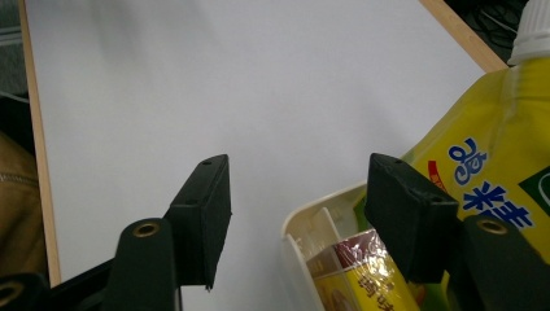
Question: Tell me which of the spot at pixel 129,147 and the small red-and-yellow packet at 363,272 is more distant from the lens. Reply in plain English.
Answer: Between the spot at pixel 129,147 and the small red-and-yellow packet at 363,272, the greater distance from the camera belongs to the spot at pixel 129,147.

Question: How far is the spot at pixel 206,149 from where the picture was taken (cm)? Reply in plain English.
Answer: In this image, the depth of the spot at pixel 206,149 is roughly 27.2 centimetres.

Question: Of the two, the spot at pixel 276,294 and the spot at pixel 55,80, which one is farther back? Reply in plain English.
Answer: Measured from the camera, the farther of the spot at pixel 276,294 and the spot at pixel 55,80 is the spot at pixel 55,80.

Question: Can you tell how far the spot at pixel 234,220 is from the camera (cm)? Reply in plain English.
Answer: The spot at pixel 234,220 sits 24.6 centimetres from the camera.

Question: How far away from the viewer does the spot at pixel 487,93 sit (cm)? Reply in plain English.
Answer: In this image, the depth of the spot at pixel 487,93 is roughly 12.6 centimetres.

